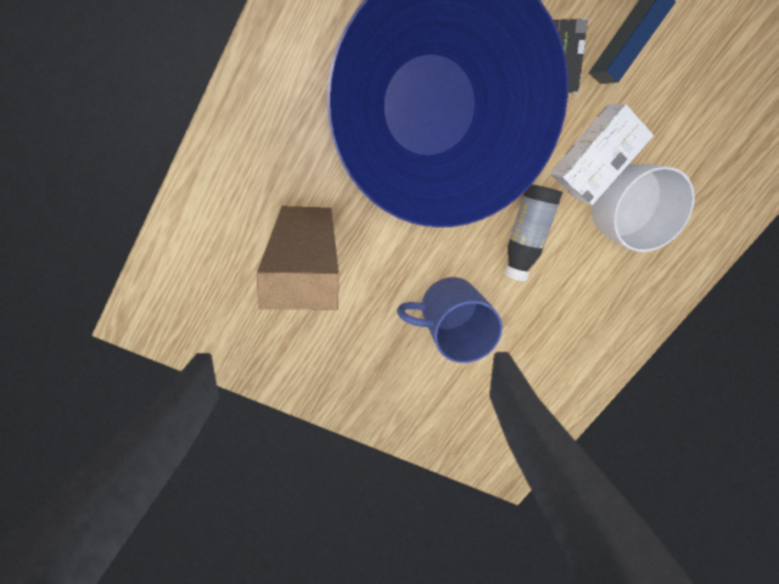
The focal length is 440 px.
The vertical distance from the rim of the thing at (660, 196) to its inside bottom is 53 mm.
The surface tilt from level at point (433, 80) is 0 deg.
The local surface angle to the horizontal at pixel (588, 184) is 0 deg.
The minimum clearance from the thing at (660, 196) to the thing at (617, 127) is 7 mm.
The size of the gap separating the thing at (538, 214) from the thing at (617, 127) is 10 mm.
